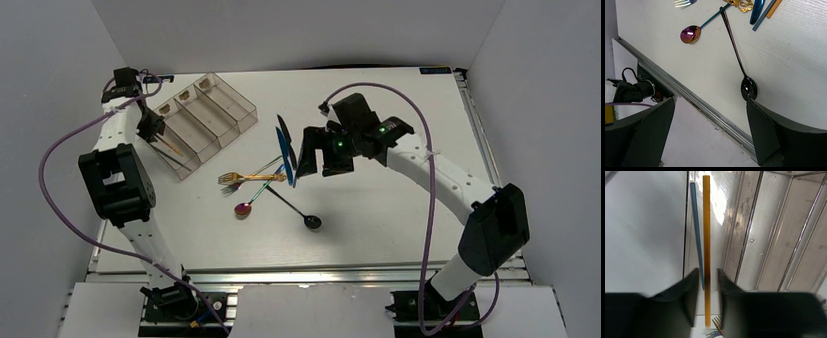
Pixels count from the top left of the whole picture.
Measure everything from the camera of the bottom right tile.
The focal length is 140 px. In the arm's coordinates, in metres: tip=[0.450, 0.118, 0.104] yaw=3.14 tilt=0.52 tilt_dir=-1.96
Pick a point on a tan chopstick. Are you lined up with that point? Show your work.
Tan chopstick: at (706, 233)
Spot straight below the gripper: (708, 271)
Error right in the image ≈ -0.002 m
Error up in the image ≈ 0.042 m
Image right, in the arm's axes = (cos(yaw), sin(yaw)) = (cos(3.14), sin(3.14)) = (-1.000, 0.002)
Image up, in the arm's axes = (-sin(yaw), cos(yaw)) = (-0.002, -1.000)
Move = error right × image right + error up × image up = -0.002 × (-1.000, 0.002) + 0.042 × (-0.002, -1.000) = (0.002, -0.042) m
Goal = tip + move = (0.450, 0.118) + (0.002, -0.042) = (0.452, 0.076) m
Length of the move = √(0.002² + (-0.042)²) = 0.042 m
Lined up (within 0.02 m)? 0.042 ≥ 0.02, so no
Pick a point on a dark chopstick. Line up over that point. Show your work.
Dark chopstick: at (696, 223)
Spot straight below the gripper: (708, 271)
Error right in the image ≈ -0.004 m
Error up in the image ≈ 0.037 m
Image right, in the arm's axes = (cos(yaw), sin(yaw)) = (cos(3.14), sin(3.14)) = (-1.000, 0.002)
Image up, in the arm's axes = (-sin(yaw), cos(yaw)) = (-0.002, -1.000)
Move = error right × image right + error up × image up = -0.004 × (-1.000, 0.002) + 0.037 × (-0.002, -1.000) = (0.004, -0.037) m
Goal = tip + move = (0.450, 0.118) + (0.004, -0.037) = (0.454, 0.081) m
Length of the move = √(0.004² + (-0.037)²) = 0.037 m
Lined up before moving (within 0.02 m)? 0.037 ≥ 0.02, so no
